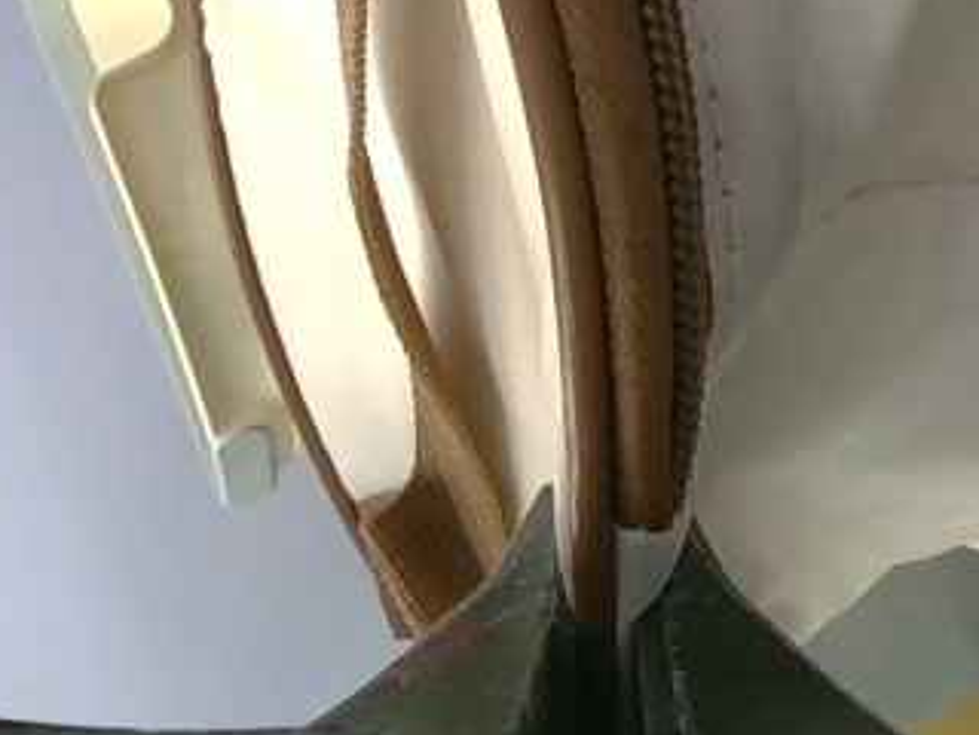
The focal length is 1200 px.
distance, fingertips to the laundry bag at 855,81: 5.9 cm.
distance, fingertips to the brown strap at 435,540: 6.7 cm.
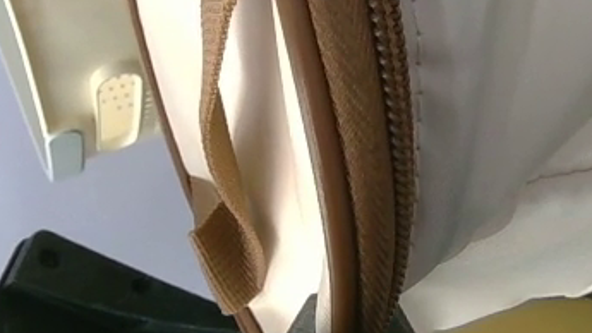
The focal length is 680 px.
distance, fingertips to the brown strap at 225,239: 5.7 cm.
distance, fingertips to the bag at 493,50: 6.4 cm.
